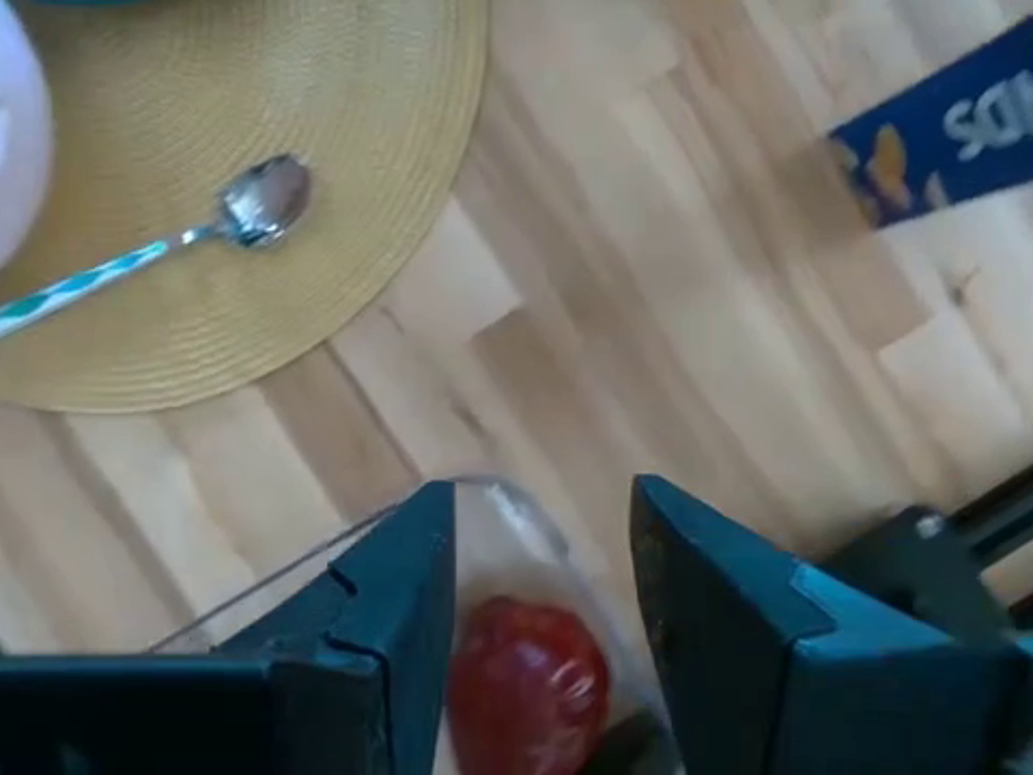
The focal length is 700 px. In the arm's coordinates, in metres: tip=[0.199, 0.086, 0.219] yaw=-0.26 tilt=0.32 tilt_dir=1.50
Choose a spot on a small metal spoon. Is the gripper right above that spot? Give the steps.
Small metal spoon: at (265, 194)
Where the gripper would land: (532, 409)
Offset right in the image ≈ -0.125 m
Offset up in the image ≈ 0.099 m
Image right, in the arm's axes = (cos(yaw), sin(yaw)) = (cos(-0.26), sin(-0.26)) = (0.966, -0.257)
Image up, in the arm's axes = (-sin(yaw), cos(yaw)) = (0.257, 0.966)
Move = offset right × image right + offset up × image up = -0.125 × (0.966, -0.257) + 0.099 × (0.257, 0.966) = (-0.095, 0.128) m
New position = tip + move = (0.199, 0.086) + (-0.095, 0.128) = (0.104, 0.214) m
Distance to move = √((-0.095)² + 0.128²) = 0.159 m
Lined up (within 0.02 m)? 0.159 ≥ 0.02, so no
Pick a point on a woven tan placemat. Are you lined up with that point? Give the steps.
Woven tan placemat: at (199, 85)
Where the gripper would land: (532, 409)
Offset right in the image ≈ -0.162 m
Offset up in the image ≈ 0.155 m
Image right, in the arm's axes = (cos(yaw), sin(yaw)) = (cos(-0.26), sin(-0.26)) = (0.966, -0.257)
Image up, in the arm's axes = (-sin(yaw), cos(yaw)) = (0.257, 0.966)
Move = offset right × image right + offset up × image up = -0.162 × (0.966, -0.257) + 0.155 × (0.257, 0.966) = (-0.117, 0.191) m
New position = tip + move = (0.199, 0.086) + (-0.117, 0.191) = (0.082, 0.277) m
Distance to move = √((-0.117)² + 0.191²) = 0.224 m
Lined up (within 0.02 m)? 0.224 ≥ 0.02, so no
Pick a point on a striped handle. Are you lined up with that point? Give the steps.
Striped handle: at (7, 319)
Where the gripper would land: (532, 409)
Offset right in the image ≈ -0.252 m
Offset up in the image ≈ 0.042 m
Image right, in the arm's axes = (cos(yaw), sin(yaw)) = (cos(-0.26), sin(-0.26)) = (0.966, -0.257)
Image up, in the arm's axes = (-sin(yaw), cos(yaw)) = (0.257, 0.966)
Move = offset right × image right + offset up × image up = -0.252 × (0.966, -0.257) + 0.042 × (0.257, 0.966) = (-0.233, 0.105) m
New position = tip + move = (0.199, 0.086) + (-0.233, 0.105) = (-0.034, 0.191) m
Distance to move = √((-0.233)² + 0.105²) = 0.256 m
Lined up (within 0.02 m)? 0.256 ≥ 0.02, so no
